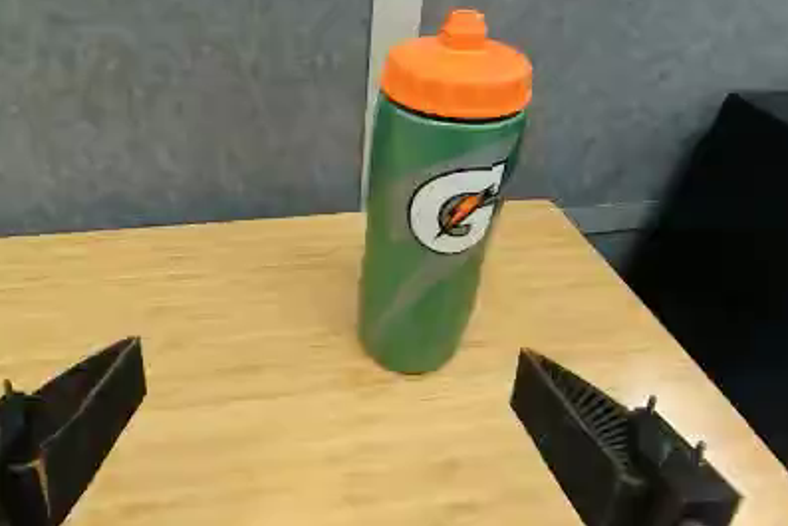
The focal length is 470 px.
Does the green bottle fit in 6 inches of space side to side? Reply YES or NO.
YES
